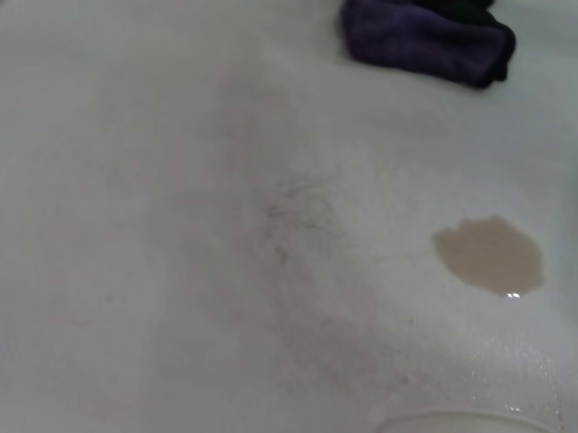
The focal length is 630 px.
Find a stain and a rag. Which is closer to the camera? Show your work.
Stain: pixel (490, 255), depth ≈ 37.5 cm
Rag: pixel (426, 35), depth ≈ 46.7 cm
Depths: 37.5 < 46.7
Closer: stain
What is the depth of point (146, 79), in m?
0.433
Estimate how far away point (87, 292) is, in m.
0.329
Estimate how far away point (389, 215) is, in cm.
38.5
